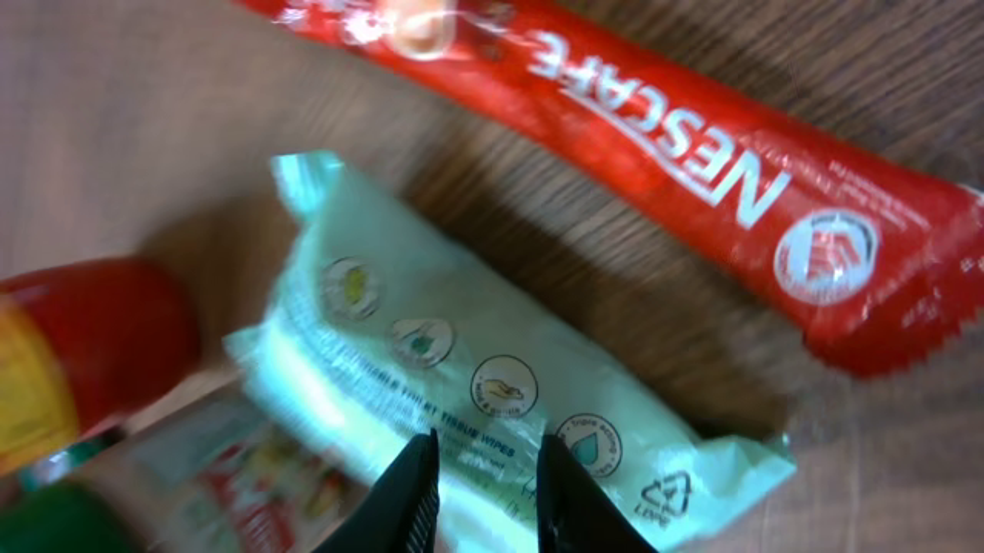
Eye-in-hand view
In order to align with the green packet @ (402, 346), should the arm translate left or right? left
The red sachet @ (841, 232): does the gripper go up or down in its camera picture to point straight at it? up
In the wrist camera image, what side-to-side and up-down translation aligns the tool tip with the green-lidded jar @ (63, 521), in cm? left by 10.5 centimetres, then down by 3.6 centimetres
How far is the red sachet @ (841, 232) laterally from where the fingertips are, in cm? right by 5.4 centimetres
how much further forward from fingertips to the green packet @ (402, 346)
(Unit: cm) ~1.3 centimetres
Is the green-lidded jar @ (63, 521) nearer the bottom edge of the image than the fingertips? yes
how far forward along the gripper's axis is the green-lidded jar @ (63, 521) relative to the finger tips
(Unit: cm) ~1.4 centimetres
